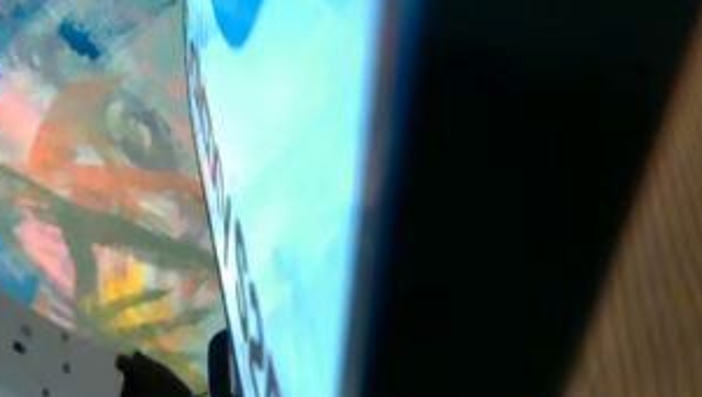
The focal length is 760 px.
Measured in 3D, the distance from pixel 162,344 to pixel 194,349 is 0.2 feet.
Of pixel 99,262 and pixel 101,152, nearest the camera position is pixel 101,152.
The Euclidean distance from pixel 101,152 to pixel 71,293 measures 1.2 feet.
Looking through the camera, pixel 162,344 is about 4.7 feet away.
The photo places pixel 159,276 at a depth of 4.2 feet.
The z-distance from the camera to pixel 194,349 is 4.7 feet.
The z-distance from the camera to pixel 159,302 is 4.4 feet.
